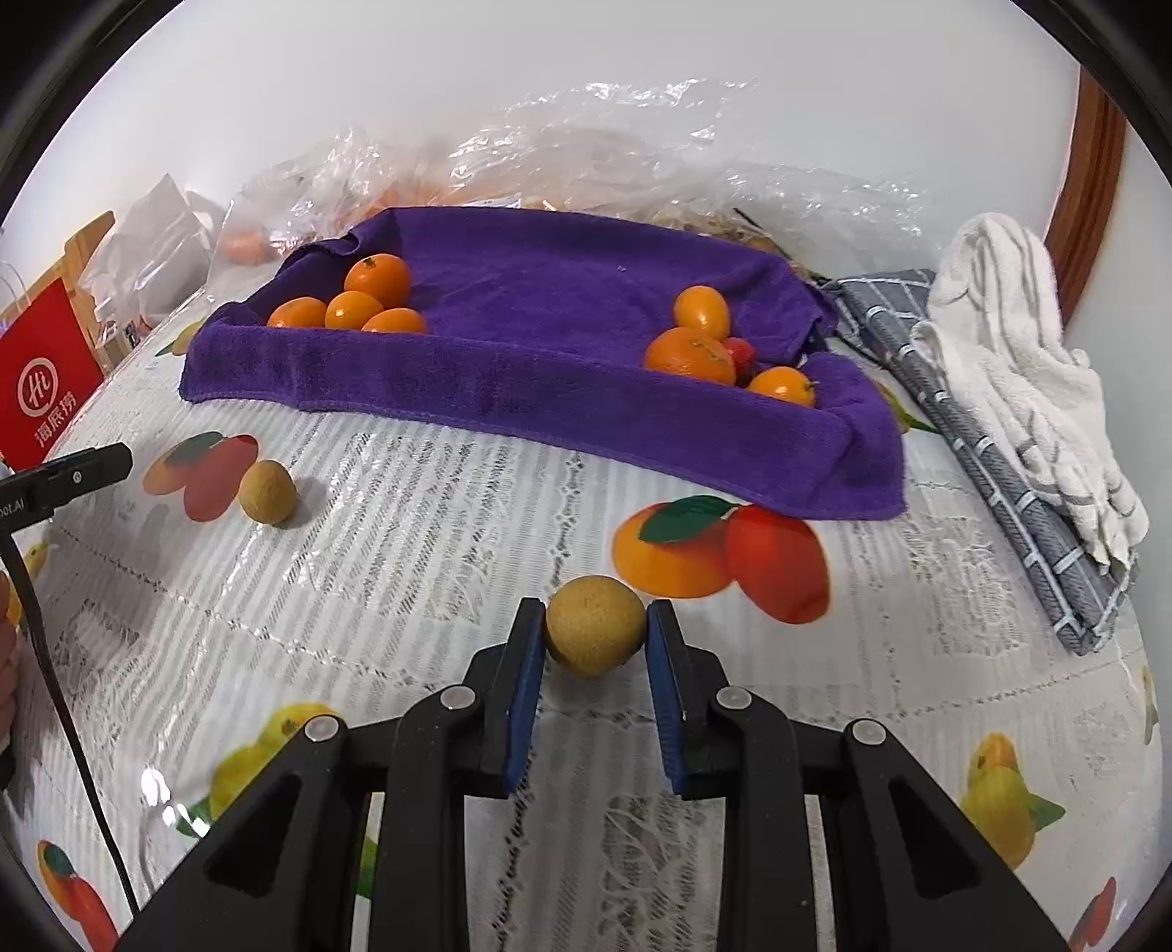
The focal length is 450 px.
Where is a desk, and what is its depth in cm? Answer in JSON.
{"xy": [439, 556], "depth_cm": 14.6}
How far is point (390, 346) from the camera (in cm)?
16.3
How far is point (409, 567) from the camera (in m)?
0.14
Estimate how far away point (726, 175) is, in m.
0.27
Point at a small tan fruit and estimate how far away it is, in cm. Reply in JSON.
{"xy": [595, 633], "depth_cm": 10.5}
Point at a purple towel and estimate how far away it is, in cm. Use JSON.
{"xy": [528, 308], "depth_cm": 24.7}
